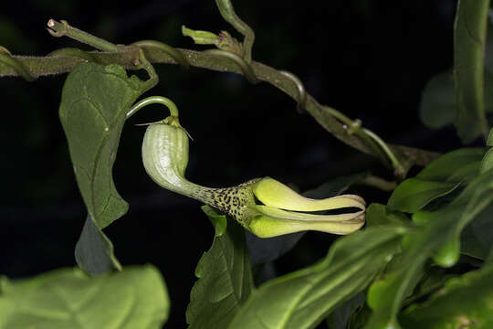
Tell me the actual length of the curved flower tube at (246,196). (in m) No need to be exact. Tell me briefly.

Best guess, 0.04 m.

So how far away from us is the curved flower tube at (246,196) in this picture? (in m) No need to be exact. Tell me briefly.

Estimated at 0.16 m.

